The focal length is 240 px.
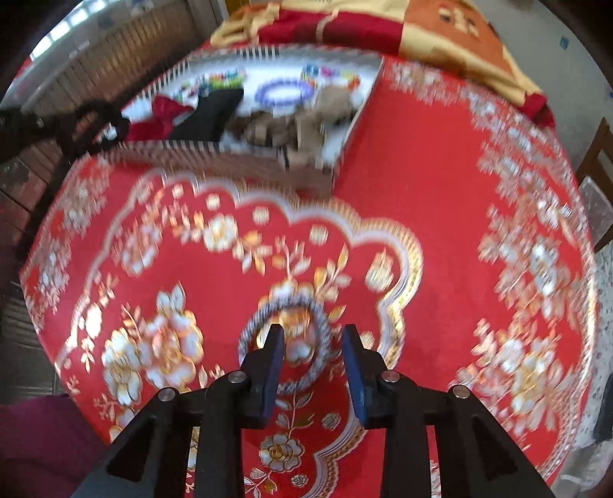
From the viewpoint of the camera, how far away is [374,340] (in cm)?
13.5

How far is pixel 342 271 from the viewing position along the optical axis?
149 mm

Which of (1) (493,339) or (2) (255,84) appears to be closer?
(1) (493,339)

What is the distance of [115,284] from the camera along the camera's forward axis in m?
0.158

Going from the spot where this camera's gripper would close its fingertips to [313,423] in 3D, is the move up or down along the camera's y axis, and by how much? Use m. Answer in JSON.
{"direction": "down", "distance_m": 0.055}

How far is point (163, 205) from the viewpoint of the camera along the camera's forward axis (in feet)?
0.586

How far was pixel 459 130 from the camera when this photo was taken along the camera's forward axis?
192 millimetres

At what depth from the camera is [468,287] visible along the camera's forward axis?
0.459ft

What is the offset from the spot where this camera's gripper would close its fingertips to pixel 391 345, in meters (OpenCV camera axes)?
(0.049, 0.008, 0.004)

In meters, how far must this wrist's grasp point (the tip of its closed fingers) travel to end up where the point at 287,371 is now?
0.027

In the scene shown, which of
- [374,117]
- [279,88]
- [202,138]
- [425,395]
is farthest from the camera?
[279,88]

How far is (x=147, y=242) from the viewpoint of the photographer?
0.168 meters

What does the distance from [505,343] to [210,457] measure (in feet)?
0.622

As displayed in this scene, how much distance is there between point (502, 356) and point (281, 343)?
0.158 metres

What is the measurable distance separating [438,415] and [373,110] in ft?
0.864

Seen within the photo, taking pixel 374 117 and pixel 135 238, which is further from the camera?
pixel 374 117

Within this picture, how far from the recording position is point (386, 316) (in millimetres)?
139

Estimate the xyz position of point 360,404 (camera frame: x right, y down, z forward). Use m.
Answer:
(0.018, 0.047, 0.073)

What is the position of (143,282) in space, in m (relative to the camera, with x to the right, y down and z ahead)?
(-0.133, 0.009, 0.157)

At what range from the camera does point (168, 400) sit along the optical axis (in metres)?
0.061

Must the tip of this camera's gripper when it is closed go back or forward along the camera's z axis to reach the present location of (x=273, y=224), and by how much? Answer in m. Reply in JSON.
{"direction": "forward", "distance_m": 0.034}

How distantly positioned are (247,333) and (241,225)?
76 millimetres

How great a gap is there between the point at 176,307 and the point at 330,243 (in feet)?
0.384

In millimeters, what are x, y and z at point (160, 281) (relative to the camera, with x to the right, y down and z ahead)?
(-113, 8, 156)

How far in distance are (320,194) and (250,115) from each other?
10.0 cm

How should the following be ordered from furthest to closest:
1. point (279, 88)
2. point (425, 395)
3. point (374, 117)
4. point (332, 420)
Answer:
point (279, 88) → point (374, 117) → point (332, 420) → point (425, 395)

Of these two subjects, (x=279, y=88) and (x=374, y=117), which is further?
(x=279, y=88)
